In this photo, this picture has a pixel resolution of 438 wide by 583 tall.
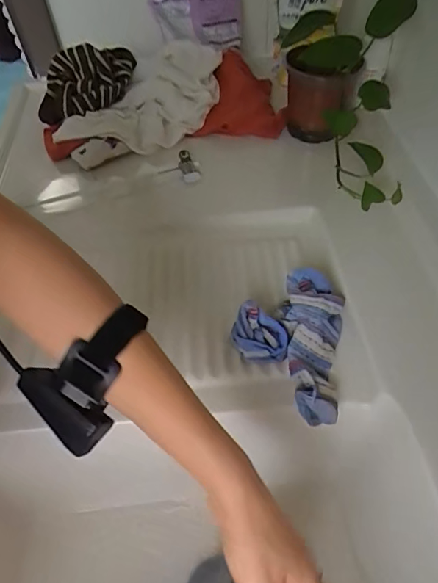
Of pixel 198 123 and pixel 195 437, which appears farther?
pixel 198 123

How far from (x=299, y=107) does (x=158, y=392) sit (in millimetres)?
639

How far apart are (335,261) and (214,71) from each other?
484 millimetres

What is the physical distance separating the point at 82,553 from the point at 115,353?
34.2 centimetres

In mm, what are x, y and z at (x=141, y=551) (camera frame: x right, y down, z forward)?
(-88, 294, 495)

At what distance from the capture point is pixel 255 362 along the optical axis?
448 mm

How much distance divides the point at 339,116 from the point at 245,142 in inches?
6.38

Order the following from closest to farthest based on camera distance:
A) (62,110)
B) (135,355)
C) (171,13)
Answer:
(135,355)
(62,110)
(171,13)

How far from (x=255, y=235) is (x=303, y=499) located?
0.335 metres

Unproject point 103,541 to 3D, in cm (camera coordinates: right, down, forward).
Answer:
(-13.1, 28.4, 49.8)

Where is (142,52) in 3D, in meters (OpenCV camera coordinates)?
(-0.140, -0.436, 0.798)

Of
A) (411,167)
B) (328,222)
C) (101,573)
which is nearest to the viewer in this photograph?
(101,573)

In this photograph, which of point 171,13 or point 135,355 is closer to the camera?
point 135,355

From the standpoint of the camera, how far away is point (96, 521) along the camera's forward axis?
19.85 inches

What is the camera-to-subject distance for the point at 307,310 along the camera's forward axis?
451 millimetres

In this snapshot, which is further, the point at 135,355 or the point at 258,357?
the point at 258,357

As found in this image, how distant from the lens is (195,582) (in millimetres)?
466

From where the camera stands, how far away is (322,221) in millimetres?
625

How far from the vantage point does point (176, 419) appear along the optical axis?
0.925 ft

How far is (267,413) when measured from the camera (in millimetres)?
423

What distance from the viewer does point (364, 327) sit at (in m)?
0.746

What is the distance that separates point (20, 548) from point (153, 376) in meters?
0.346

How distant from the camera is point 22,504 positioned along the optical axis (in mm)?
490
